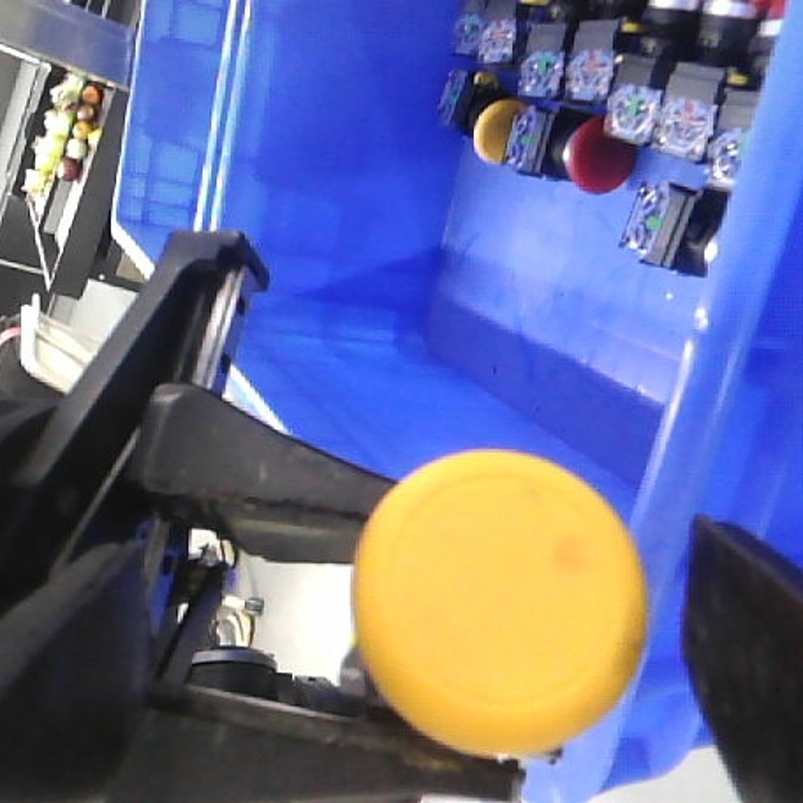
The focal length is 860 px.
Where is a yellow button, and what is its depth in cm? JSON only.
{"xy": [499, 583], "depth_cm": 10.0}
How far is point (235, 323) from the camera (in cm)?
20.0
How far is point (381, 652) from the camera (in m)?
0.10
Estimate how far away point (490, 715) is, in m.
0.10
